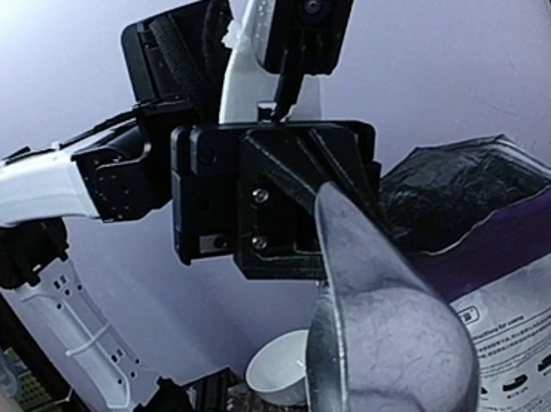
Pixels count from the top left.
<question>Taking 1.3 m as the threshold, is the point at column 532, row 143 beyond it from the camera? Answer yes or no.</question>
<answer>no</answer>
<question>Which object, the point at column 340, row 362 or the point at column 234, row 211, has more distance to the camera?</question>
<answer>the point at column 234, row 211</answer>
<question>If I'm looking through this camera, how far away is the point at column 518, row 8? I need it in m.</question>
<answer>~0.663 m</answer>
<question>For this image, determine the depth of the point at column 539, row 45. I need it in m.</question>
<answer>~0.681 m</answer>
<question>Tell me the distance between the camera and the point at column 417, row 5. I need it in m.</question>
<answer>~0.661 m</answer>
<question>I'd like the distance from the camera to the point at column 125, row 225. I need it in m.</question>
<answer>~0.740 m</answer>
